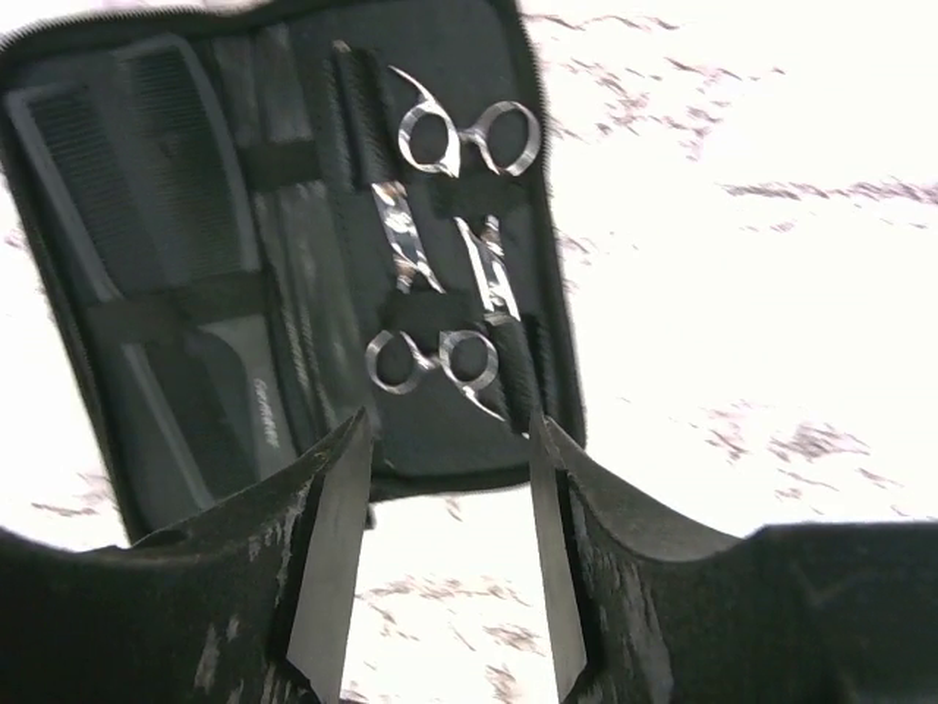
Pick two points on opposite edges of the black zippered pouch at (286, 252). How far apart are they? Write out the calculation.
True span ≈ 21.1 cm
Edge pixels: (46, 285), (550, 217)
Span in pixels = sqrt((550 - 46)^2 + (285 - 217)^2) = 509 px
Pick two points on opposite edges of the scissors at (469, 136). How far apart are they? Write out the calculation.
True span ≈ 5.6 cm
Edge pixels: (403, 117), (535, 155)
Span in pixels = sqrt((535 - 403)^2 + (155 - 117)^2) = 137 px
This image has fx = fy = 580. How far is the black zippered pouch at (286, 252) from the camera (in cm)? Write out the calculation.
Distance from the camera = focal length * true span / span in pixels = 580 * 21.1 / 509 = 24.0 cm
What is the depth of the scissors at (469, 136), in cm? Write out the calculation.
Distance from the camera = focal length * true span / span in pixels = 580 * 5.6 / 137 = 23.7 cm
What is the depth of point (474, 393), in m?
0.26
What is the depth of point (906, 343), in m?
0.27
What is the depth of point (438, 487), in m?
0.27
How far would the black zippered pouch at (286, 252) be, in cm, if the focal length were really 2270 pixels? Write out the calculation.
Distance from the camera = focal length * true span / span in pixels = 2270 * 21.1 / 509 = 94.1 cm
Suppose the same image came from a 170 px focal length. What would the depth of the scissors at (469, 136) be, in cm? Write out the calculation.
Distance from the camera = focal length * true span / span in pixels = 170 * 5.6 / 137 = 6.9 cm
